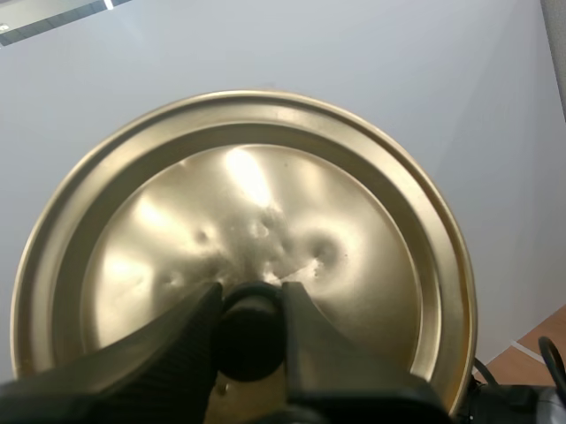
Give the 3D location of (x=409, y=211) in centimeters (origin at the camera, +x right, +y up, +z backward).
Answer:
(4.7, 0.0, -13.5)

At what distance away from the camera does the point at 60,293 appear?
136 millimetres

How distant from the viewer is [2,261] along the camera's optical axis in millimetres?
386

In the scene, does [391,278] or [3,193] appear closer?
[391,278]

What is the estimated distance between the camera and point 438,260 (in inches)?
5.23

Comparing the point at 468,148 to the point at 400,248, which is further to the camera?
the point at 468,148

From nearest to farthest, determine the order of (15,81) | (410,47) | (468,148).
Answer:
(15,81) → (410,47) → (468,148)

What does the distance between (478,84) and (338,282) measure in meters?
0.561

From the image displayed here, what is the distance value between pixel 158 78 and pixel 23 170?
0.182 m

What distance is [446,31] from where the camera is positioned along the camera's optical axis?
523 millimetres

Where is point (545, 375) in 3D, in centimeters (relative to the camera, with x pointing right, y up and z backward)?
(45.2, -29.2, -60.3)

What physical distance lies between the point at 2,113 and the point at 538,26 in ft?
2.581

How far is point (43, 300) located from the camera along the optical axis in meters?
0.132

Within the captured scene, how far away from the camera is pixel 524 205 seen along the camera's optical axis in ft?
2.085

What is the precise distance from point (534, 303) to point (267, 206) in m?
0.763

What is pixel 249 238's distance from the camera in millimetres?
142

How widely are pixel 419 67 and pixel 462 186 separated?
0.212m

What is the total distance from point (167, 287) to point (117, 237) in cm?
3.0

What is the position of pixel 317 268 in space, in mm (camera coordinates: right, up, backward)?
(12, -24, -142)

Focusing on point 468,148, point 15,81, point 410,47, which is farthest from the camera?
point 468,148

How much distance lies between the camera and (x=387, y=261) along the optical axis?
0.460 ft

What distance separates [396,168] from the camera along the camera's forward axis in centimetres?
13.5

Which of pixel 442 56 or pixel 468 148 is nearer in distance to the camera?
pixel 442 56
